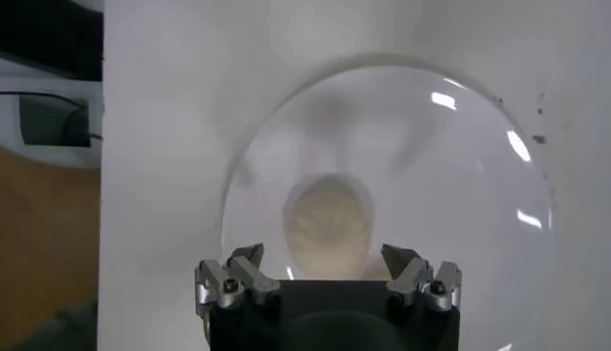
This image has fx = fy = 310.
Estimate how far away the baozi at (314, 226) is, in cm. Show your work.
Physical size ≈ 8.7 cm
Endpoints: (283, 226), (371, 226)
Size in pixels = 371 - 283 = 88 px
Distance from the camera = focal length × physical size / size in pixels = 310 × 8.7 / 88 = 30.6 cm
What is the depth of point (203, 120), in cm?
30.0
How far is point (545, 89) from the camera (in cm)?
32.1
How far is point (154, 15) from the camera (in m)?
0.30
